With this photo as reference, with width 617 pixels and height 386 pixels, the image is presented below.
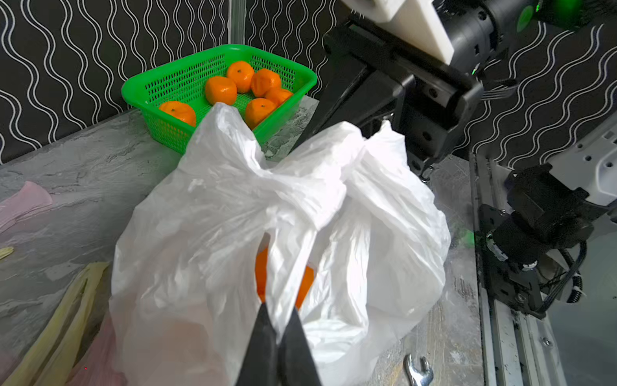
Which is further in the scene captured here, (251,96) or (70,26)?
(251,96)

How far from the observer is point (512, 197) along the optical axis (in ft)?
1.41

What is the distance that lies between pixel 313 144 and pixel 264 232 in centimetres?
5.0

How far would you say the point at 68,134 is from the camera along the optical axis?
0.47 m

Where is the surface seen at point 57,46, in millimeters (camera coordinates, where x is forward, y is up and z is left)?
(393, 234, 433)

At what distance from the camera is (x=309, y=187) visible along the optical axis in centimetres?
10.7

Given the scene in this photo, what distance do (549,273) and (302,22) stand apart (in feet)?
2.38

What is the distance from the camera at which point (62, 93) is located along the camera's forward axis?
1.411ft

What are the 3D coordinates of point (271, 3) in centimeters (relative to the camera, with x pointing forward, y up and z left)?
(70.9, 50.9, 10.7)

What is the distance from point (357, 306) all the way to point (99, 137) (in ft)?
1.81

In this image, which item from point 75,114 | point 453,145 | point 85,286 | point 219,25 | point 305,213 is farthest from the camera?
point 219,25

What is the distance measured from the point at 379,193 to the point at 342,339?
0.216ft

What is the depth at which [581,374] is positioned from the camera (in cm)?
37.6

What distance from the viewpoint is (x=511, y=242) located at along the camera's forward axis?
44.8cm

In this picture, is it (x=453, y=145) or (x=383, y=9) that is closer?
(x=383, y=9)

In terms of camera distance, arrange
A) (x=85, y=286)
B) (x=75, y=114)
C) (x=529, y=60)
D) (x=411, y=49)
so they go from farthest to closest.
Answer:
(x=529, y=60) > (x=75, y=114) > (x=85, y=286) > (x=411, y=49)

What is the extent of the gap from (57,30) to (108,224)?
332 millimetres

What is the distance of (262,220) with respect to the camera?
106 mm

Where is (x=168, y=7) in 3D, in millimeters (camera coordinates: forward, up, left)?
(554, 404, 327)

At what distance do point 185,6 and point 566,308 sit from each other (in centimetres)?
90.8

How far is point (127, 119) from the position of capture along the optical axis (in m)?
0.51

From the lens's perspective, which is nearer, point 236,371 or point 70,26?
point 236,371

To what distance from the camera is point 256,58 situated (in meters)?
0.66
